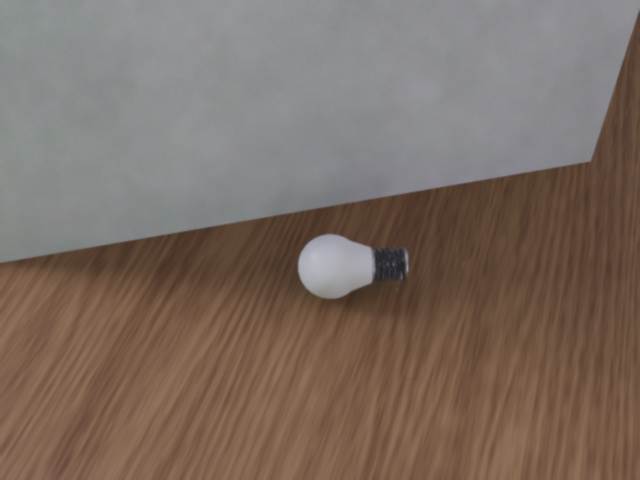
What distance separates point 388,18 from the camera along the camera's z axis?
0.931 feet

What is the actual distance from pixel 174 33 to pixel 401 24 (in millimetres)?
72

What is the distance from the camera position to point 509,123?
0.331 metres

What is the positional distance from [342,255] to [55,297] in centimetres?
9.7

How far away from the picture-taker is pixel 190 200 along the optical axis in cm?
31.7

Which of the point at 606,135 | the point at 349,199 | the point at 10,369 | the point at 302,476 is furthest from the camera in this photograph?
the point at 606,135

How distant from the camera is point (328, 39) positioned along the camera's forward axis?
0.283 m

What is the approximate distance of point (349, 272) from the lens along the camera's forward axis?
0.964ft

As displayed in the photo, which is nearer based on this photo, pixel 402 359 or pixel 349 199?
pixel 402 359

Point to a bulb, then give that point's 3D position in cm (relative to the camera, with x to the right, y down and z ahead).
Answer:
(348, 265), at (0.9, 0.8, 29.3)

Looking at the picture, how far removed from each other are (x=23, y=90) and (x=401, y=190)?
141 millimetres

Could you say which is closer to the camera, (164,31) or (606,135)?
(164,31)

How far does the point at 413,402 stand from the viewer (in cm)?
27.9

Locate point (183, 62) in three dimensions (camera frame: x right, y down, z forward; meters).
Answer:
(-0.041, -0.054, 0.275)

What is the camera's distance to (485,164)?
34.4 centimetres

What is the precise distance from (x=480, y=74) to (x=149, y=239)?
129 millimetres

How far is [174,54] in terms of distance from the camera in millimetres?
273

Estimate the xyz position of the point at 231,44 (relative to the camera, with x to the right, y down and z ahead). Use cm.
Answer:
(-2.7, -5.9, 27.5)
